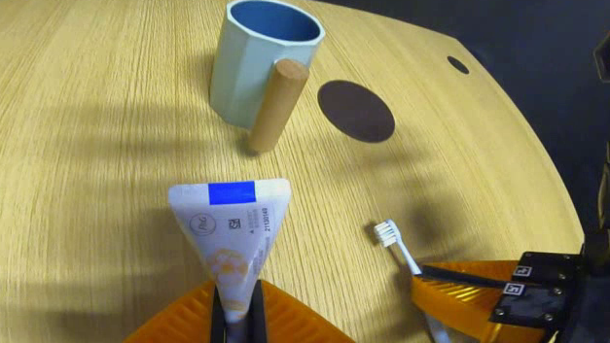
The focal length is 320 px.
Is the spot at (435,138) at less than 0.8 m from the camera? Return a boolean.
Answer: true
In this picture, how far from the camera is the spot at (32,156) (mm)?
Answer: I'd say 174 mm.
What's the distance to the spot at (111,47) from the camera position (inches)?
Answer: Roughly 10.3 in from the viewpoint.
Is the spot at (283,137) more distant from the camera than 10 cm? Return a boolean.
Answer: true
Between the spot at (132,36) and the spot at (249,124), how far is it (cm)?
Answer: That's roughly 19.4 cm.
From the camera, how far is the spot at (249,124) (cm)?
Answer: It's about 25.8 cm away.
